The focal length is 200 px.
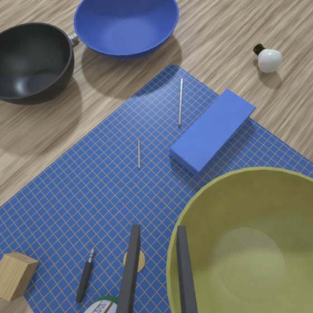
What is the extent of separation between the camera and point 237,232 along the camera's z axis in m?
0.225

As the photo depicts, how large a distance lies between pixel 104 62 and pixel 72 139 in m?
0.140

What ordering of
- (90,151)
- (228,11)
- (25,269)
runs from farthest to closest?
(228,11) > (90,151) > (25,269)

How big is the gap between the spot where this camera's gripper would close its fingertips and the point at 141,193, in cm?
14.1

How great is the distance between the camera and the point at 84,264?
8.82 inches

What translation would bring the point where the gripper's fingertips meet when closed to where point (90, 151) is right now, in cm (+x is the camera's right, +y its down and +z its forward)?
(-9.0, -4.9, 16.1)

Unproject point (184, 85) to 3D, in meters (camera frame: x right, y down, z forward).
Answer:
(0.043, -0.107, 0.300)

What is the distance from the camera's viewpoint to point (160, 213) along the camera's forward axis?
0.239 metres

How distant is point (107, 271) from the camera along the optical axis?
220mm

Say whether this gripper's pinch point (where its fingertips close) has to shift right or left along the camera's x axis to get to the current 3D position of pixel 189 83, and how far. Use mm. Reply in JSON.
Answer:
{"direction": "right", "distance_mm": 48}

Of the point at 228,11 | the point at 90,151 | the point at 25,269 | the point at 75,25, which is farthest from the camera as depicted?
the point at 228,11

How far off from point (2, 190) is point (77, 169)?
101 millimetres

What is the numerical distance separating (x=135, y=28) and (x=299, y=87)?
0.911 ft

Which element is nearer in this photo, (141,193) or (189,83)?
(141,193)

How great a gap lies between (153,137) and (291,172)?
0.163 meters

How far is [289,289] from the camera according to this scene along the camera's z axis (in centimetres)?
20.4

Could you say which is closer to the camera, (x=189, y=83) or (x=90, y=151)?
(x=90, y=151)

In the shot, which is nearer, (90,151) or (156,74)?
(90,151)

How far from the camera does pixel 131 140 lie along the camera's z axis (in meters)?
0.273

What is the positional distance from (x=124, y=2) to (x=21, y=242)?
0.398 m

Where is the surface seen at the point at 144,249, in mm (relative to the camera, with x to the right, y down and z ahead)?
(-13, 106, 226)

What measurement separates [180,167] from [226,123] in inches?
3.15

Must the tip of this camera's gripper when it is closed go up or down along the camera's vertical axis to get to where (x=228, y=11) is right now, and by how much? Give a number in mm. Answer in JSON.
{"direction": "up", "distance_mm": 298}

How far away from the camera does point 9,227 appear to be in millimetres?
241

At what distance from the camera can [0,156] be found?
27.6cm

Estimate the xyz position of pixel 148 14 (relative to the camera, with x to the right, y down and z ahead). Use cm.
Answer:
(-1.3, -24.5, 34.3)

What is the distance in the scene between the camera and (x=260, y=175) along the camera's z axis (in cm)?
19.8
